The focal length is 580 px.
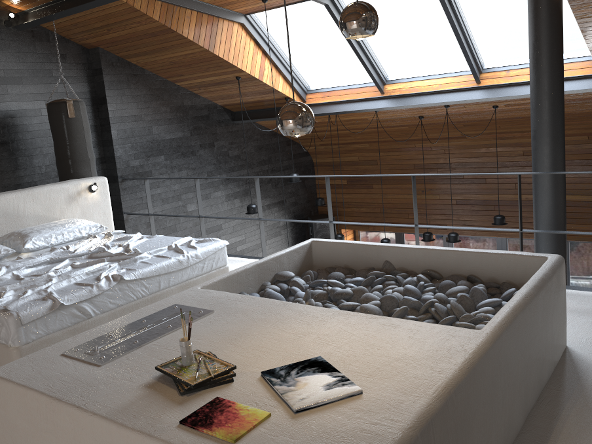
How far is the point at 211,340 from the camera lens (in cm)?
269

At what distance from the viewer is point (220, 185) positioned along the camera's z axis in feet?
30.4

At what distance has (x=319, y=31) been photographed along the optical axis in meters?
7.49

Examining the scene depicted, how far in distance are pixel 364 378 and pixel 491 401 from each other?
24.0 inches

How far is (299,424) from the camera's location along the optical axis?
1.90 metres

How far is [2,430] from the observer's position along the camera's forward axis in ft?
8.41

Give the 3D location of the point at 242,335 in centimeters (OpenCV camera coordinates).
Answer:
(-25, 53, 271)

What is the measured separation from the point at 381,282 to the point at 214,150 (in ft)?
19.1

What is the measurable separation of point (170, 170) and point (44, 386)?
20.5 ft

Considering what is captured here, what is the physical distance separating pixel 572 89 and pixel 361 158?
4.62 m

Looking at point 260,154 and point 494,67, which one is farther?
point 260,154

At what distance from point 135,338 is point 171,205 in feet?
19.1

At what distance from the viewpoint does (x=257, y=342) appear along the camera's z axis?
2.61 meters

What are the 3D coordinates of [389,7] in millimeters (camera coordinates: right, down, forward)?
(1090, -2506, 6753)

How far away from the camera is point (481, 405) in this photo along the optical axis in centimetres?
231

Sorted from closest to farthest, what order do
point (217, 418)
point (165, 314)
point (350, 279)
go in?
point (217, 418)
point (165, 314)
point (350, 279)

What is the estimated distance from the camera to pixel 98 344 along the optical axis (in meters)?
2.75

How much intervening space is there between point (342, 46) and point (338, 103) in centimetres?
93

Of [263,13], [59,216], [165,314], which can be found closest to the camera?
[165,314]

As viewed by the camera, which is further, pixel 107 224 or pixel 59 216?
pixel 107 224

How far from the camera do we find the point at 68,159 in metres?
6.42

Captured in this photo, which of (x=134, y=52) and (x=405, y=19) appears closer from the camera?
(x=405, y=19)

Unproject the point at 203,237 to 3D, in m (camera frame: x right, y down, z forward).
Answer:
(-1.13, 0.19, 7.08)
